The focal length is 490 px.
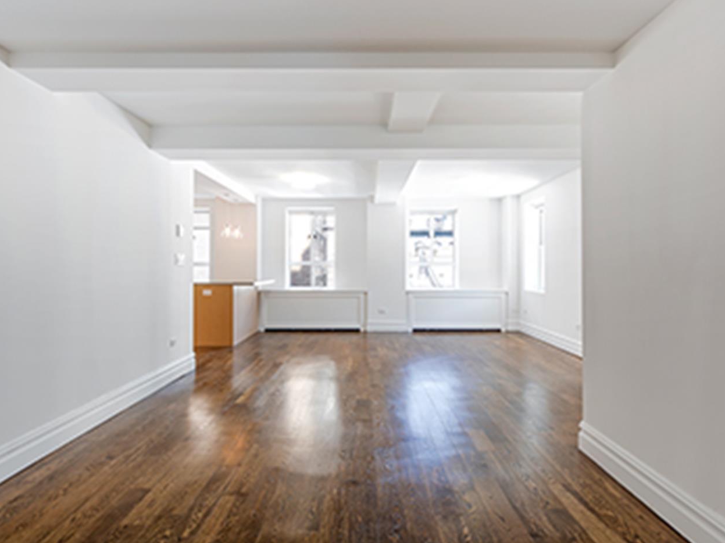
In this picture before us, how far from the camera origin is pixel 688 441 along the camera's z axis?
202 cm

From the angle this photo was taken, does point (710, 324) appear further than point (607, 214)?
No

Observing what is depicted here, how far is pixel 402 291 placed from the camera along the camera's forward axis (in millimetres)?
8879

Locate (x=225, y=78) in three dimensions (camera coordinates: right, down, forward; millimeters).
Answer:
(-770, -1094, 2754)

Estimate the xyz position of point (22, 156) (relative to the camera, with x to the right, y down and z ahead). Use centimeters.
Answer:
(-195, -66, 285)

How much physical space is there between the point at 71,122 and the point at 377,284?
20.0ft

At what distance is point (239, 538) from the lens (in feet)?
6.83

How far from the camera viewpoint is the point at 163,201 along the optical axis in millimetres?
4766

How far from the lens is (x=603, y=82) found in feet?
8.91

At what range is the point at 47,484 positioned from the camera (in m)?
2.66

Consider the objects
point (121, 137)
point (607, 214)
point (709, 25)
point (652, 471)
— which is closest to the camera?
point (709, 25)

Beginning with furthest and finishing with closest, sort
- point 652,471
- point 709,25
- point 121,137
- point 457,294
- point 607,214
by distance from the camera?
point 457,294
point 121,137
point 607,214
point 652,471
point 709,25

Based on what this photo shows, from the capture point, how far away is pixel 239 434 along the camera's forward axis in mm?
3397

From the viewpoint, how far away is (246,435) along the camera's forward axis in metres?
3.37

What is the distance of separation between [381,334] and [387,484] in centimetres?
602

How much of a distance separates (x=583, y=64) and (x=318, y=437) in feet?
9.17

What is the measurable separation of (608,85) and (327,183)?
533 cm

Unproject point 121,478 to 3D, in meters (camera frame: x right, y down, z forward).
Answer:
(-1.30, 1.11, 2.72)

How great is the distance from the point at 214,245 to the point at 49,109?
6398 millimetres

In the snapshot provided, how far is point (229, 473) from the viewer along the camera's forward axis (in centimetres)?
275

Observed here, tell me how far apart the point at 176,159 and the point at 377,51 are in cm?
304

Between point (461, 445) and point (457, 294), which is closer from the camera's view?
point (461, 445)

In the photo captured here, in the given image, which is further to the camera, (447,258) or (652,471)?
(447,258)
